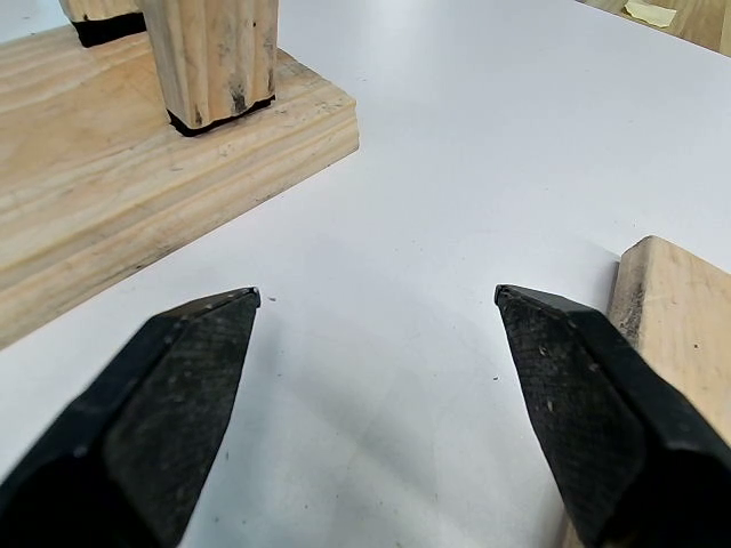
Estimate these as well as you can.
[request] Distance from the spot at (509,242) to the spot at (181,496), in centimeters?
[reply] Close to 13.9 cm.
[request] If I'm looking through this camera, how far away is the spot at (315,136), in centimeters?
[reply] It's about 15.8 cm away.
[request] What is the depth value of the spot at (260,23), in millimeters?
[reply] About 125 mm from the camera.
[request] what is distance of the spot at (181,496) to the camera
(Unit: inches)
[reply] Somewhere near 2.5 in.
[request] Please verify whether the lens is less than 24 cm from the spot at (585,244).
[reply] yes
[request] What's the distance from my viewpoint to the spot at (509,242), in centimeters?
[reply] Approximately 14.8 cm.
